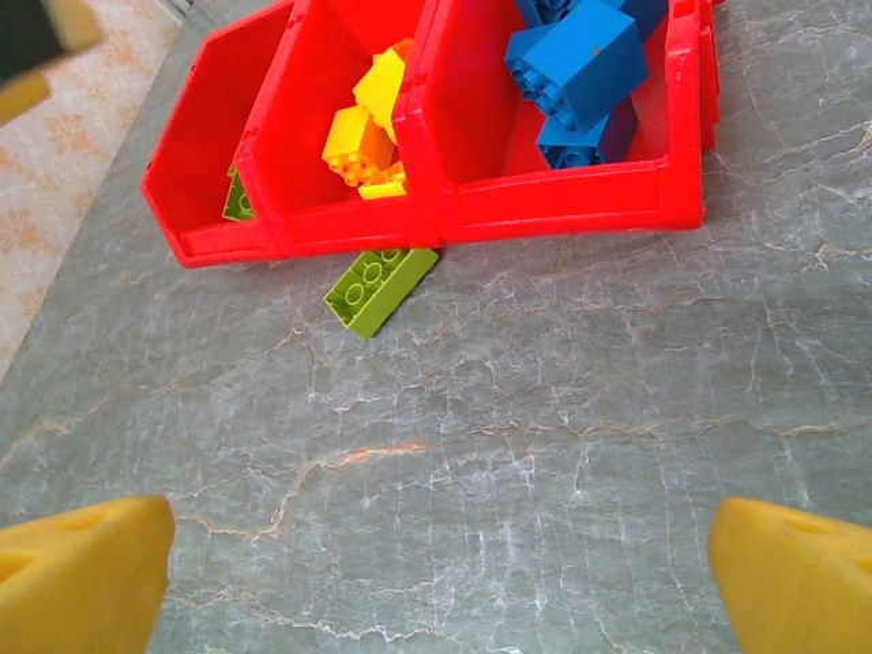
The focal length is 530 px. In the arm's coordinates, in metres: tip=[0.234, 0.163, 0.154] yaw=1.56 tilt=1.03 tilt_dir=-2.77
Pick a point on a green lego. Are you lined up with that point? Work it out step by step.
Green lego: pixel (379, 279)
Spot straight below the gripper: (642, 558)
Error right in the image ≈ -0.113 m
Error up in the image ≈ 0.146 m
Image right, in the arm's axes = (cos(yaw), sin(yaw)) = (cos(1.56), sin(1.56)) = (0.011, 1.000)
Image up, in the arm's axes = (-sin(yaw), cos(yaw)) = (-1.000, 0.011)
Move = error right · image right + error up · image up = -0.113 · (0.011, 1.000) + 0.146 · (-1.000, 0.011) = (-0.147, -0.111) m
Goal = tip + move = (0.234, 0.163) + (-0.147, -0.111) = (0.087, 0.052) m
Distance to move = √((-0.147)² + (-0.111)²) = 0.184 m
Lined up (within 0.02 m)? 0.184 ≥ 0.02, so no
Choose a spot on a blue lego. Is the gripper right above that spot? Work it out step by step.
Blue lego: pixel (567, 149)
Spot straight below the gripper: (642, 558)
Error right in the image ≈ 0.004 m
Error up in the image ≈ 0.174 m
Image right, in the arm's axes = (cos(yaw), sin(yaw)) = (cos(1.56), sin(1.56)) = (0.011, 1.000)
Image up, in the arm's axes = (-sin(yaw), cos(yaw)) = (-1.000, 0.011)
Move = error right · image right + error up · image up = 0.004 · (0.011, 1.000) + 0.174 · (-1.000, 0.011) = (-0.174, 0.006) m
Goal = tip + move = (0.234, 0.163) + (-0.174, 0.006) = (0.060, 0.169) m
Distance to move = √((-0.174)² + 0.006²) = 0.174 m
Lined up (within 0.02 m)? 0.174 ≥ 0.02, so no
